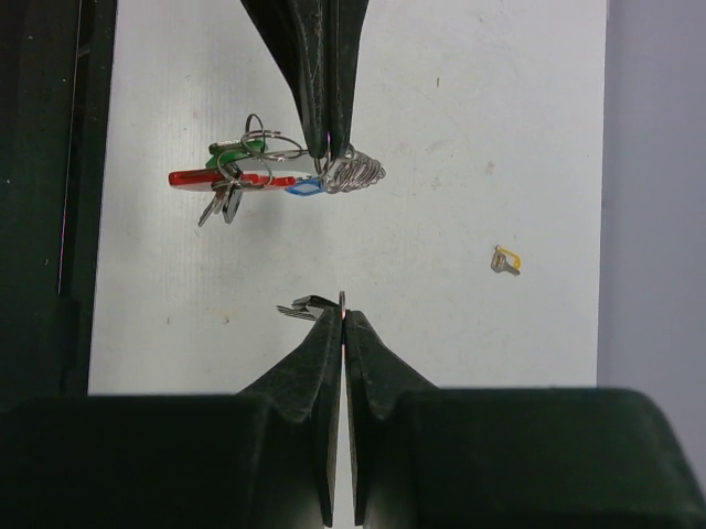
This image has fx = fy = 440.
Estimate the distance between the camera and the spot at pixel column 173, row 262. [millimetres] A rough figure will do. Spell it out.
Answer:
Three hundred seventy-six millimetres.
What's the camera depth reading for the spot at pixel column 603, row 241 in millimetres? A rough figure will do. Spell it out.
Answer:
Seven hundred five millimetres.
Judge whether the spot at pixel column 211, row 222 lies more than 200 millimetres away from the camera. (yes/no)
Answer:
Yes.
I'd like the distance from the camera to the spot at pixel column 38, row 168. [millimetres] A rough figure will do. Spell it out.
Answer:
Three hundred twenty-nine millimetres.
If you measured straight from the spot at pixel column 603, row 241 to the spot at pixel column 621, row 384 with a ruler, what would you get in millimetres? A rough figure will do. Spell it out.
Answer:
Two hundred twenty-six millimetres.
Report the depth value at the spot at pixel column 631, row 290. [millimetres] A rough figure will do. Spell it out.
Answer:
Six hundred sixty-four millimetres.
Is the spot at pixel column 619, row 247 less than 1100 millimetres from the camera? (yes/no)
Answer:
Yes.
